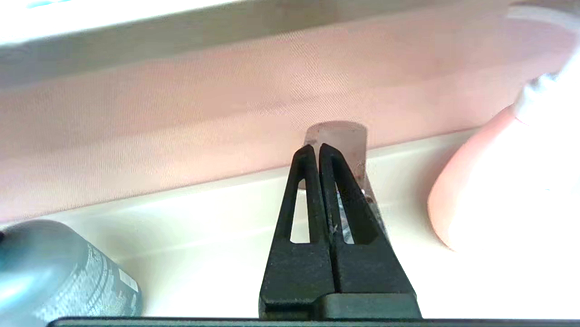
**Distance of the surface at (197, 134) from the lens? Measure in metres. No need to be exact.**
0.24

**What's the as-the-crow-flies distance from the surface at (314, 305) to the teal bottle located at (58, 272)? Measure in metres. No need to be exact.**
0.21

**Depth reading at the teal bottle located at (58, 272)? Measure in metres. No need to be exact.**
0.19

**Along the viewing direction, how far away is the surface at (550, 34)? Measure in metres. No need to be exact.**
0.22

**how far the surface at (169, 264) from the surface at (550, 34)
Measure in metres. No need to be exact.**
0.39

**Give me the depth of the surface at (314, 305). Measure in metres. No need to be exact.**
0.07

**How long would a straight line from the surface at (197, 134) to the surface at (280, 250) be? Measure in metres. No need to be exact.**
0.19

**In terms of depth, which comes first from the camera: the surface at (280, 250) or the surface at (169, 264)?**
surface at (280, 250)

